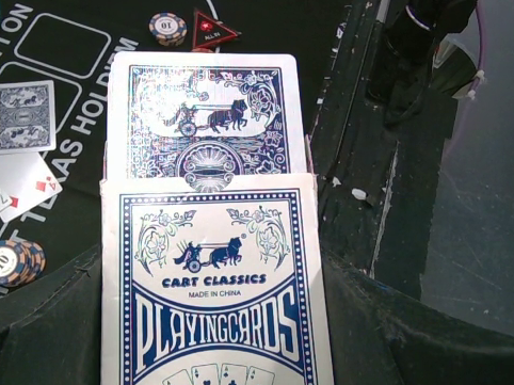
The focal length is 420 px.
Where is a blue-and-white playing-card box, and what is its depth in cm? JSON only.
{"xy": [217, 357], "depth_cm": 11.1}
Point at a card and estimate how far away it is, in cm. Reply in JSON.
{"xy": [25, 113], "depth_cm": 44.7}
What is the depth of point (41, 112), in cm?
45.0
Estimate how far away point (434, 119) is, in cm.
51.3
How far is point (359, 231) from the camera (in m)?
0.449
